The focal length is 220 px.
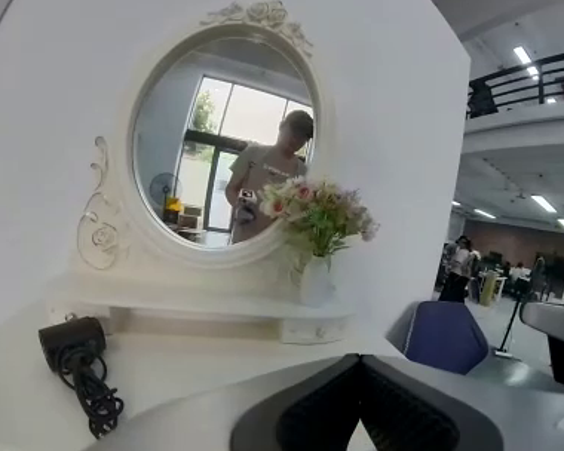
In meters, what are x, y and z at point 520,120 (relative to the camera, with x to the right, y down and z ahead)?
(2.471, -1.314, 1.473)

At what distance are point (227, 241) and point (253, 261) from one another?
81 millimetres

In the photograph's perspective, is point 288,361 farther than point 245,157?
No

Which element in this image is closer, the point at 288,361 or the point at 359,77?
the point at 288,361

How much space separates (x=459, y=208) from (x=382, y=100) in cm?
479.8

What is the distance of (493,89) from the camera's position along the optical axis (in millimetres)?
2117

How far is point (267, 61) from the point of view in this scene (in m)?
0.55

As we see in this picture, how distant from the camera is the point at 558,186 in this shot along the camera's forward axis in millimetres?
2008

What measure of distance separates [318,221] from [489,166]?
408.1cm

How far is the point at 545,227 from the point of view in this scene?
280.7cm

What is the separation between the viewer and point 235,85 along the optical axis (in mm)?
551

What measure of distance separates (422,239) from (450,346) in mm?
437

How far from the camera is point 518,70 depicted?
1620 mm

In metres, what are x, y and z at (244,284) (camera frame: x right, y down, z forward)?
(-0.099, 0.146, 0.574)

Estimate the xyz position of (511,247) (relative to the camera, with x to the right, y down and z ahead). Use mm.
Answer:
(5318, 373, 3465)

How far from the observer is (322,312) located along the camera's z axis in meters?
0.50

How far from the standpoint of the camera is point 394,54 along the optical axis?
0.60m

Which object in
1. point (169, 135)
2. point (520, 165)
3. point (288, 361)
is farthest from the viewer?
point (520, 165)

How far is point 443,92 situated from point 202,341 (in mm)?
1132

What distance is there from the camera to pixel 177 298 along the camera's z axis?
0.48 metres

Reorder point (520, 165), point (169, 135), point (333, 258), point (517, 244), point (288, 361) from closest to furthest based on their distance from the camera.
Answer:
point (288, 361) < point (169, 135) < point (333, 258) < point (520, 165) < point (517, 244)

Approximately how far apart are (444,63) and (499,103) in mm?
2897
